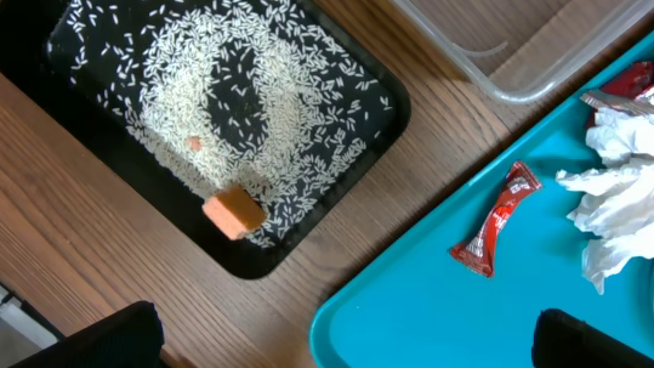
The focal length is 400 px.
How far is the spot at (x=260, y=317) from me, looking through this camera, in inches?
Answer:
Approx. 13.9 inches.
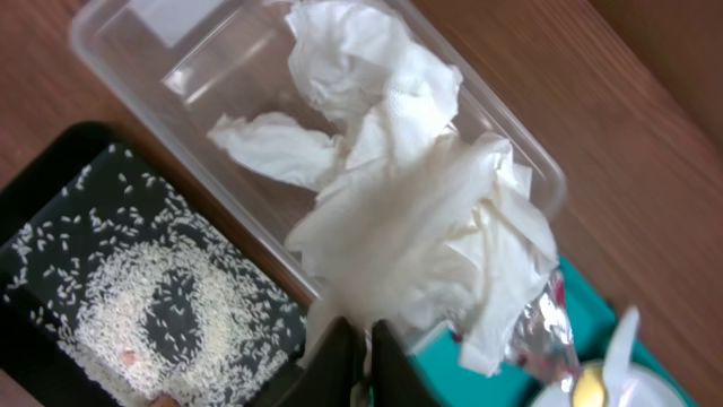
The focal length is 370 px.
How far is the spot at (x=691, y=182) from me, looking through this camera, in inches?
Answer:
Approx. 14.8 inches.
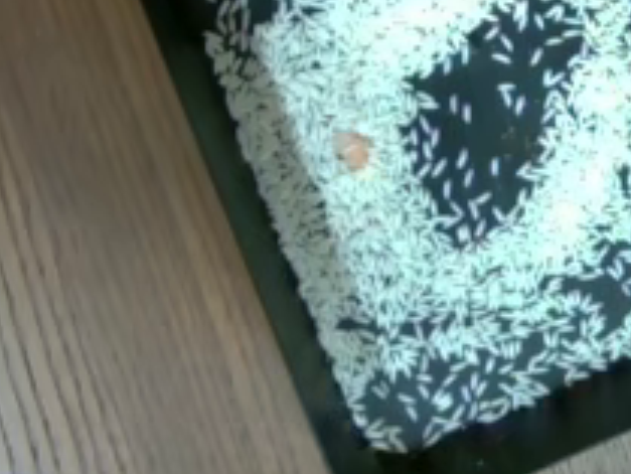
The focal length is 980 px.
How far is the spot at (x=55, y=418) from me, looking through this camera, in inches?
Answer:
Approx. 13.6 inches.
